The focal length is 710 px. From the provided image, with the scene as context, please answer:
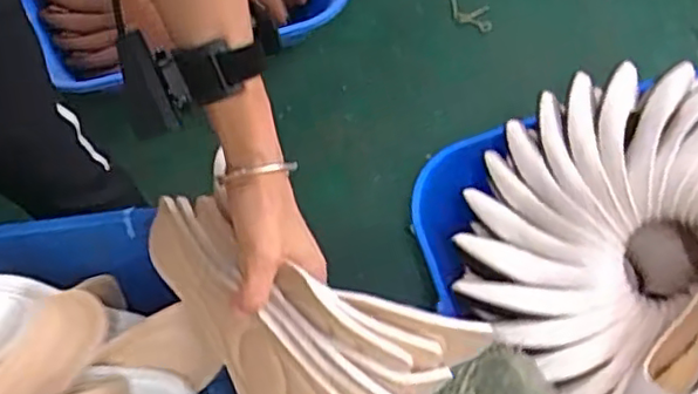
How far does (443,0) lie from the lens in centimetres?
146.2

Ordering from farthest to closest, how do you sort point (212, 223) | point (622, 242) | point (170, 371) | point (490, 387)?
point (622, 242), point (490, 387), point (170, 371), point (212, 223)

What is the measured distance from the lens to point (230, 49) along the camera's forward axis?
0.433 metres

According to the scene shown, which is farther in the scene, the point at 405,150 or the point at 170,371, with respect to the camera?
the point at 405,150

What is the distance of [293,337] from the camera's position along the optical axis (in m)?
0.452

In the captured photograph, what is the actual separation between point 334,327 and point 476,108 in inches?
36.24

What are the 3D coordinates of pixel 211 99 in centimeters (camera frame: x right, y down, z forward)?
(-8.6, -6.2, 44.7)

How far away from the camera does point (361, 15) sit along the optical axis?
1460 mm

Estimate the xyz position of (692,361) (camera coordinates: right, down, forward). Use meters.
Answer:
(0.418, 0.199, 0.873)

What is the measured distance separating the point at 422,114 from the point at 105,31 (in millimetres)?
581

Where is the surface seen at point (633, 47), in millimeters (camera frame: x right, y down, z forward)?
(513, -269, 1266)

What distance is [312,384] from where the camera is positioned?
44.9 cm

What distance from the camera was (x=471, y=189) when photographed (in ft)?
3.253

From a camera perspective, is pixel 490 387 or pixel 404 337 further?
pixel 490 387

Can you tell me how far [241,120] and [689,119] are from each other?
2.545 ft

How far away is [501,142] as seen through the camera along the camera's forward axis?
1025 millimetres

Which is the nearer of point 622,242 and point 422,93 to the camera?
point 622,242

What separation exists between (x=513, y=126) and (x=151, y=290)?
0.597 metres

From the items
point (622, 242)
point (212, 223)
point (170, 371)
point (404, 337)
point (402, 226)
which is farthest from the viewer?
point (402, 226)

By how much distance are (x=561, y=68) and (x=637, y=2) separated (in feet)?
0.830

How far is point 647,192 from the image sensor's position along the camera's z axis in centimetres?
91.7

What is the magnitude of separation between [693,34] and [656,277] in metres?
0.575

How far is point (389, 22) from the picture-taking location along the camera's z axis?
1.454 metres
